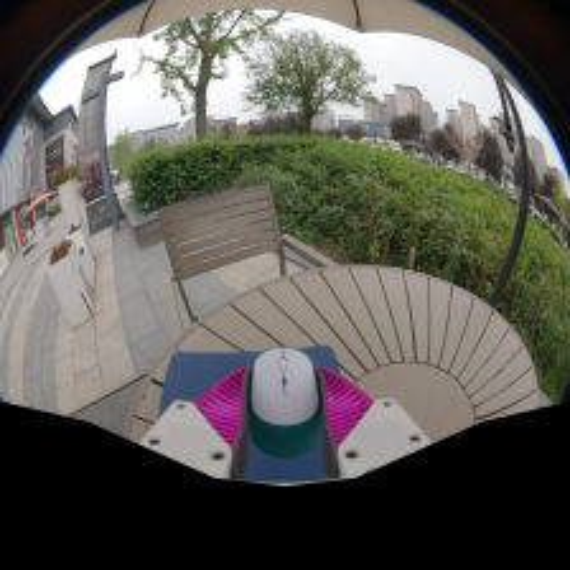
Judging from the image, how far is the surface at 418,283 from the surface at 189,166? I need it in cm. 310.6 cm.
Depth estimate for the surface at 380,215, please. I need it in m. 1.623 m.
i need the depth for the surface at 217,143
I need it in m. 2.709 m.
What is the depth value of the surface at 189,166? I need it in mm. 2551 mm.
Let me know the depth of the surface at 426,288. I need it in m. 0.443 m.
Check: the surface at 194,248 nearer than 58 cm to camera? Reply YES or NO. NO.
